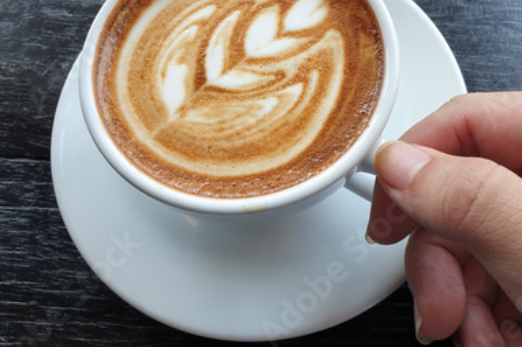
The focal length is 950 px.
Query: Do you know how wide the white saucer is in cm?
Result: 14.0 centimeters.
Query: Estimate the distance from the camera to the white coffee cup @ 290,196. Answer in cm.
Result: 29.2 centimeters.
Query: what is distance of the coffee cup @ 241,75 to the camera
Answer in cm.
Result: 31.5 centimeters.
